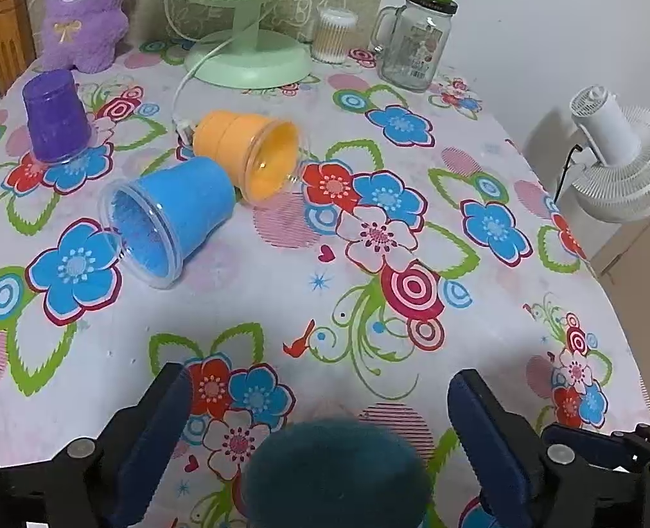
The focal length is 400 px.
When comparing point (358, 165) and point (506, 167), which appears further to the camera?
point (506, 167)

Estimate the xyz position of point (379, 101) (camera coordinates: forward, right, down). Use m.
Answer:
(0.474, 0.070, -0.209)

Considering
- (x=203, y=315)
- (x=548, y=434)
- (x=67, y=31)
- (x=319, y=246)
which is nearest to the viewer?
(x=548, y=434)

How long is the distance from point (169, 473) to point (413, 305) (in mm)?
205

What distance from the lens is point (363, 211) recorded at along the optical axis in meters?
0.34

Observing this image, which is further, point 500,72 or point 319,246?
point 500,72

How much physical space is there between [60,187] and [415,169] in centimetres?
35.0

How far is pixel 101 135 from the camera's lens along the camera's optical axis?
34.8cm

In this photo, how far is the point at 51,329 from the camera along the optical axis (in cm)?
22.2

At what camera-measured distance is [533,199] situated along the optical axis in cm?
41.3

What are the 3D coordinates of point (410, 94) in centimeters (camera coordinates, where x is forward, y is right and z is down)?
(50.6, 12.0, -23.6)

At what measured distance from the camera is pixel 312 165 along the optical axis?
36.7 cm

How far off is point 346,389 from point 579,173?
723 millimetres

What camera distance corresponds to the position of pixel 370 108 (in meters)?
0.46

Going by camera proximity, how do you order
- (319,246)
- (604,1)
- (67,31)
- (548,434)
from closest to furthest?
1. (548,434)
2. (319,246)
3. (67,31)
4. (604,1)

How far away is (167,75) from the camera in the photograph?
0.44 meters

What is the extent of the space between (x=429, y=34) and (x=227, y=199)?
0.37 m

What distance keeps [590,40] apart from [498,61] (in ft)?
0.80

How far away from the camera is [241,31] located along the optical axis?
0.43 meters

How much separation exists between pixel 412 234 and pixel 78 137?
0.33 m

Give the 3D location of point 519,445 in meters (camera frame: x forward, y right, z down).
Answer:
(0.075, 0.044, 0.041)

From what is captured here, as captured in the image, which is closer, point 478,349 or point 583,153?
point 478,349

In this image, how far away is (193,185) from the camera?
0.808ft
